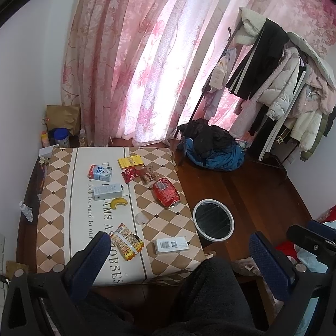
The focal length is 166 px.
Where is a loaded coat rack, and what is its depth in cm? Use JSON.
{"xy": [281, 81], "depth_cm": 83.8}
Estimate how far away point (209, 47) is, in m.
0.910
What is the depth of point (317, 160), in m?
1.463
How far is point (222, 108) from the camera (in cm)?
149.9
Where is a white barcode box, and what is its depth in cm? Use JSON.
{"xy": [172, 244], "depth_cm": 48.3}
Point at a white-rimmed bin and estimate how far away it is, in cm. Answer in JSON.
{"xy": [213, 223], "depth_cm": 99.2}
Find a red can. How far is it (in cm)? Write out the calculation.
Pixel: (166, 192)
Edge pixels: (156, 180), (174, 206)
Size in the image = sqrt((174 - 156)^2 + (206 - 180)^2) = 32 px
Physical size ≈ 11.2 cm
Distance = focal length * physical size / size in the image = 166 * 11.2 / 32 = 58.1 cm
